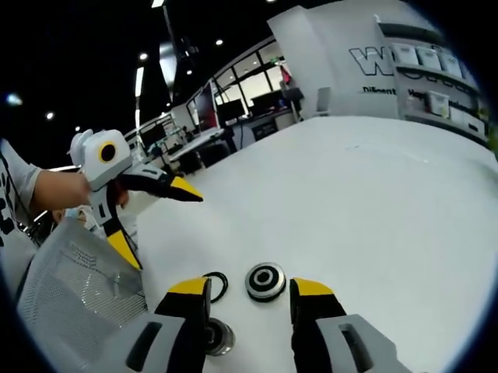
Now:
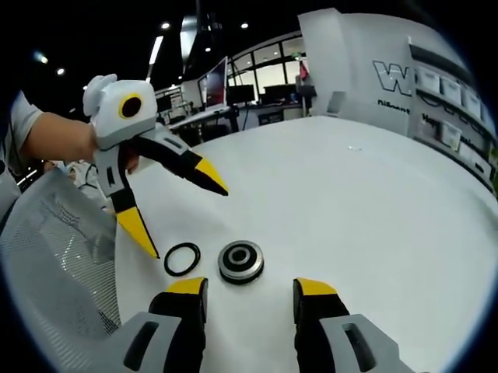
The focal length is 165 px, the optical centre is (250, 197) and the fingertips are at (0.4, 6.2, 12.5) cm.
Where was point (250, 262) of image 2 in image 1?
[273, 281]
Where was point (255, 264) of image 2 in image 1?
[278, 282]
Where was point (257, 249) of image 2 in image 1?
[278, 268]
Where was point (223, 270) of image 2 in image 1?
[251, 292]
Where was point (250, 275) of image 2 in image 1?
[275, 292]
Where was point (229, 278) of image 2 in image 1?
[256, 298]
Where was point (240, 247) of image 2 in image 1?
[263, 269]
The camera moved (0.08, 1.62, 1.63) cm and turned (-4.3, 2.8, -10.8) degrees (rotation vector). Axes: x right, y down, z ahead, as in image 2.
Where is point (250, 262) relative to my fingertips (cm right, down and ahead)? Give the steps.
In image 1: (273, 281)
Lens distortion: small
Without the rotation = (273, 281) rotated by (4.3, -2.8, 10.8) degrees = (250, 268)
Parallax in y = 268 - 262 = 6 px, too small to triangulate
Depth ≈ 13.6 cm
Right of the camera ≈ -0.1 cm
Down from the camera ≈ 5.6 cm
From the fingertips = (right, down, depth) - fingertips = (-0.1, 5.6, 13.6) - (0.4, 6.2, 12.5) = (-0.5, -0.6, 1.1) cm
If I closed now, would that point be between the fingertips? maybe
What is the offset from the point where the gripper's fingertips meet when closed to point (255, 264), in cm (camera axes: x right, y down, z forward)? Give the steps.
In image 1: (278, 282)
Lens distortion: small
Without the rotation = (278, 282) rotated by (4.3, -2.8, 10.8) degrees = (254, 269)
Parallax in y = 269 - 264 = 5 px, too small to triangulate
Depth ≈ 13.4 cm
Right of the camera ≈ 0.4 cm
Down from the camera ≈ 5.8 cm
From the fingertips = (right, down, depth) - fingertips = (0.4, 5.8, 13.4) - (0.4, 6.2, 12.5) = (0.0, -0.4, 0.9) cm
If I closed now, would that point be between the fingertips? maybe
